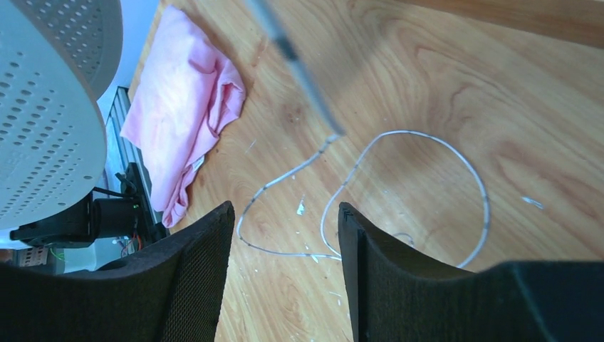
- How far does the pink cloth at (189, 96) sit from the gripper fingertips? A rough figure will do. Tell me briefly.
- Distance from the fingertips to the pink cloth: 10 inches.
